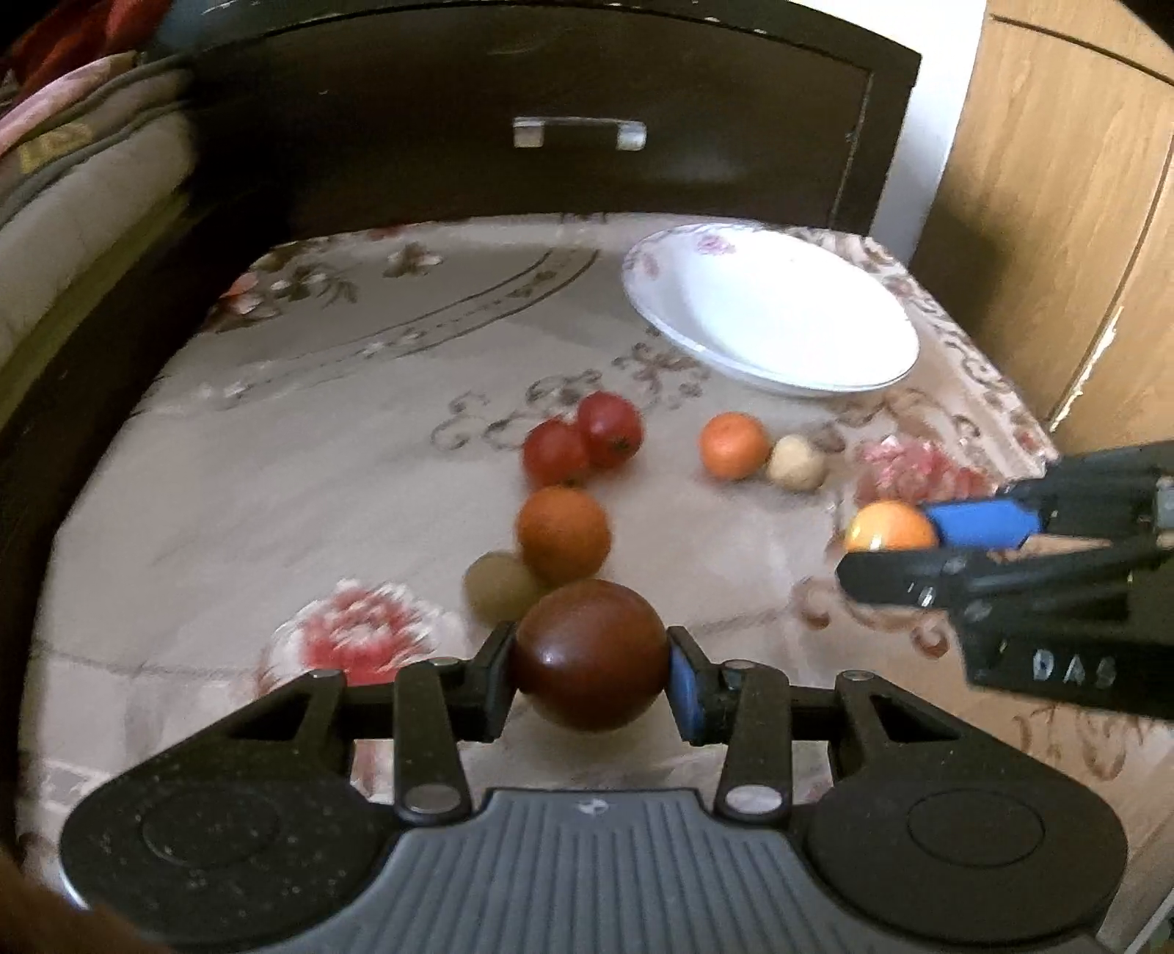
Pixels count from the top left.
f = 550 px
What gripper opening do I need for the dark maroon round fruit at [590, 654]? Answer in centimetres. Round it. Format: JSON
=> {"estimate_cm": 4}
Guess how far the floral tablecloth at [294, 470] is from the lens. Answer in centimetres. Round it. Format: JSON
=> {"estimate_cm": 21}
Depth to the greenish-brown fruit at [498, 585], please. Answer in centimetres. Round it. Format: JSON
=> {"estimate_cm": 17}
